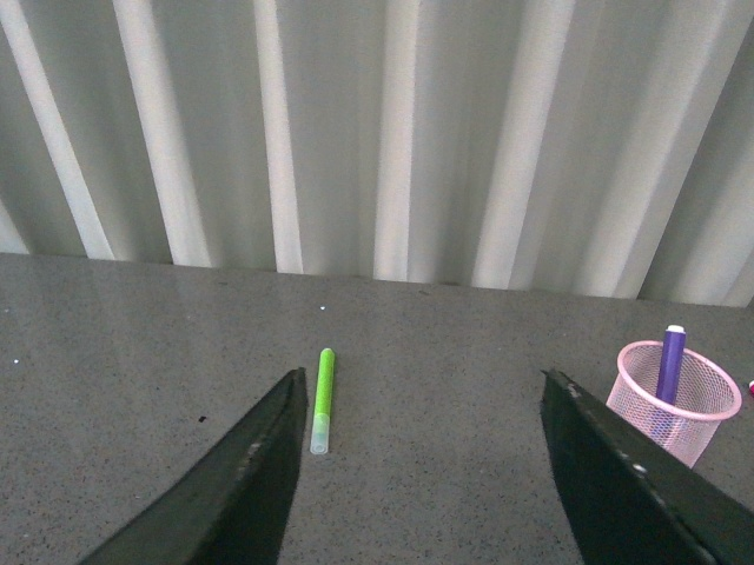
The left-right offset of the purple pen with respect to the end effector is 25 cm to the right.
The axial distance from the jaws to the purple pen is 24 cm.
